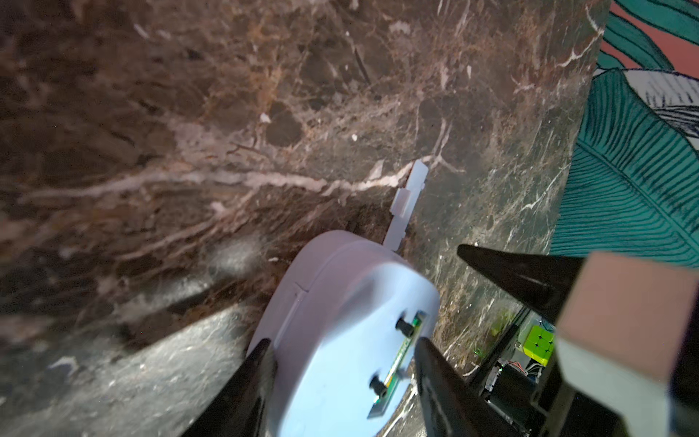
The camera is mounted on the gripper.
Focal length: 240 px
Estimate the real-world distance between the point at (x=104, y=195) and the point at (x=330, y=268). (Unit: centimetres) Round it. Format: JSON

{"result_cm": 8}

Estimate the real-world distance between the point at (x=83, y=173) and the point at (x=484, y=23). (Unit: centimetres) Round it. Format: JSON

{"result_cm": 23}

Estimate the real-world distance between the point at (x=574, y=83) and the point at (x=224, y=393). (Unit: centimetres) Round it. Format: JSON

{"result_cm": 47}

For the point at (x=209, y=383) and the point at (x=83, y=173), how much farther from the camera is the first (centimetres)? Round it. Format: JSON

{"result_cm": 4}

